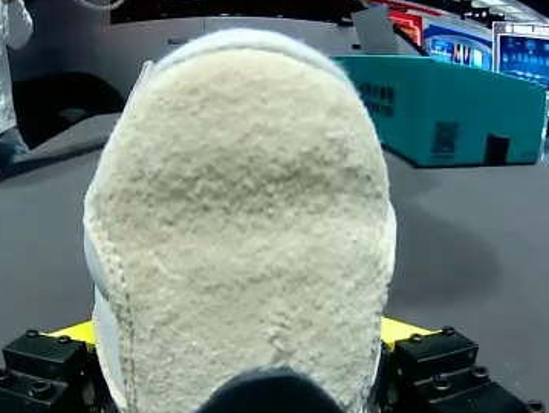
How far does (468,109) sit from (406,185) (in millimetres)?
164

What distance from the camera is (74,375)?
6.1 cm

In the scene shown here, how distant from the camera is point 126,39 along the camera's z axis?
2.08m

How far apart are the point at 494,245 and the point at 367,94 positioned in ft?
1.18

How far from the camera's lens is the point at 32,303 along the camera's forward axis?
0.485ft

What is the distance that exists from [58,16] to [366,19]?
2494 millimetres

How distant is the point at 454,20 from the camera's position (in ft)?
14.10

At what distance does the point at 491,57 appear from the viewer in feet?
14.65

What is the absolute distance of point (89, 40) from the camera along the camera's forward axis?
2.01m

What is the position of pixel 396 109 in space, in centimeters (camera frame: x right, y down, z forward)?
(17.6, -13.6, 42.5)

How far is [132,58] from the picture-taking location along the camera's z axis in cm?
215.3

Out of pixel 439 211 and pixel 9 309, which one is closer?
pixel 9 309

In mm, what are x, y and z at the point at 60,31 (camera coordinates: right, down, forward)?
(-1691, -1428, 1915)

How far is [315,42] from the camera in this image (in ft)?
7.99

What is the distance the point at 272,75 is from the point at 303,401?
6.2 cm

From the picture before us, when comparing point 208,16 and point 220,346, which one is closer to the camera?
point 220,346

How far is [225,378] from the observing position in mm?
55

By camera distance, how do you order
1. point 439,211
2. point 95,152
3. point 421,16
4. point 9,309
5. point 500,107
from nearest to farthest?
1. point 9,309
2. point 439,211
3. point 500,107
4. point 95,152
5. point 421,16

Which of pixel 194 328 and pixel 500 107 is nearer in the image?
pixel 194 328

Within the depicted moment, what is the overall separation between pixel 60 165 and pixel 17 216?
0.17 m

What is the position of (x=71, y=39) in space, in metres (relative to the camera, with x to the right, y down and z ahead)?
(-1.589, -1.348, 1.961)

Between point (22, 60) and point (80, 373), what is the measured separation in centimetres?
301.0

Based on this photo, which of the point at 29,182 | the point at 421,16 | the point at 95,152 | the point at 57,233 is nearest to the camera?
the point at 57,233
